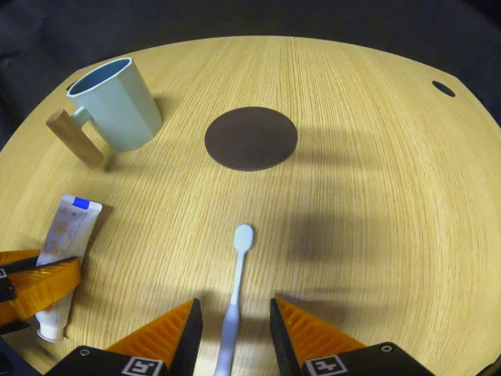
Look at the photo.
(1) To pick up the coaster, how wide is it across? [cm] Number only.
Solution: 8.5
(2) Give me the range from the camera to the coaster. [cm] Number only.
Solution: 19.7
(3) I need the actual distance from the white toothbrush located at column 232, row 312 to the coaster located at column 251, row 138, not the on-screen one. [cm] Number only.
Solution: 16.1
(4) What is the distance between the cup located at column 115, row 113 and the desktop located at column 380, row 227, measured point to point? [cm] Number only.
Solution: 24.6
